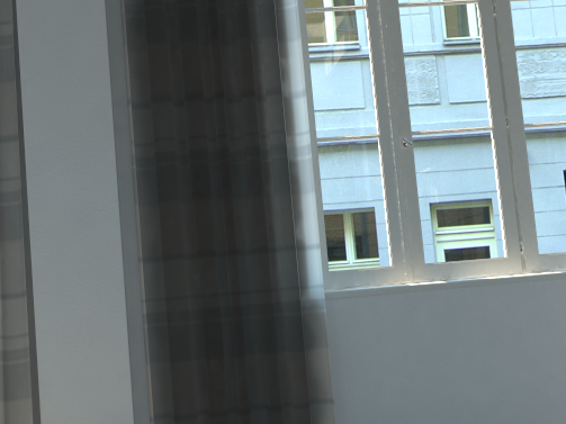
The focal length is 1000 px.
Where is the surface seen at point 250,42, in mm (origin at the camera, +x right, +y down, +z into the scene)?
(-141, -734, 4287)

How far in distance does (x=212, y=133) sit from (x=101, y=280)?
0.79 meters

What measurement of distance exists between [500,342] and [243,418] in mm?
1191

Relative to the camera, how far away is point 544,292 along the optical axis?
14.7 ft

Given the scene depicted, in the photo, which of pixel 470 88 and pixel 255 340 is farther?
pixel 470 88

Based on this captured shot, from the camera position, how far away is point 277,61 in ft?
14.1

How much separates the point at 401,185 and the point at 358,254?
373mm

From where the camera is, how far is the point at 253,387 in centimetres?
428

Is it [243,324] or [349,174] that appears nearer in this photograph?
[243,324]

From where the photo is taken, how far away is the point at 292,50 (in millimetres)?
4418

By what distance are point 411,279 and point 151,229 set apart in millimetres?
1185

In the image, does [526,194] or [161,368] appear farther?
[526,194]

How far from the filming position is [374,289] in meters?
4.39

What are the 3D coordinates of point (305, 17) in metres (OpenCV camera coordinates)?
(0.10, -0.89, 4.56)

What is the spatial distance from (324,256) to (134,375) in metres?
0.98

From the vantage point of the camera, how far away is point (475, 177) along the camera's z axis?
4.60 metres

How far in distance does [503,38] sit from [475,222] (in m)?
0.87

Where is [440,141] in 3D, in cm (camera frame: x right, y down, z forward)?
(72, -33, 460)

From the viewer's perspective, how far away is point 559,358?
448cm

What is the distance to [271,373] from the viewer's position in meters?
4.17

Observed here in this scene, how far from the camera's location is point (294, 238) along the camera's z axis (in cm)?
424
